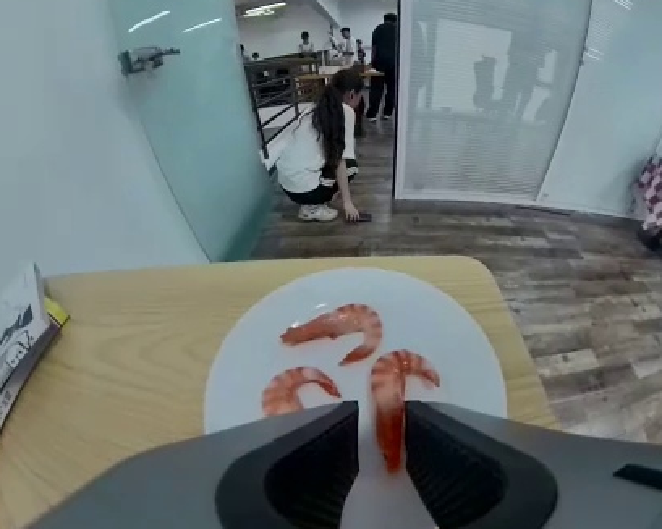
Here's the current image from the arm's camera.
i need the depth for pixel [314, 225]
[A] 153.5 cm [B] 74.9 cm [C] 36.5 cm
[A]
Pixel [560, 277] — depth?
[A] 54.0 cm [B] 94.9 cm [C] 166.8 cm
[B]
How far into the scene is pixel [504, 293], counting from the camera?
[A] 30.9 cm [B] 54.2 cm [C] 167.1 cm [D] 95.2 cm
[D]
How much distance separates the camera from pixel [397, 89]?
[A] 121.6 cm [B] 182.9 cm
[A]
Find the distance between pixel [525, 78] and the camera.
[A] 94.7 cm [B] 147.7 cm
[A]
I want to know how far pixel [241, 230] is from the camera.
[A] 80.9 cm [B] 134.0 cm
[B]
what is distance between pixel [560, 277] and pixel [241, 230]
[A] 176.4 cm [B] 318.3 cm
[A]
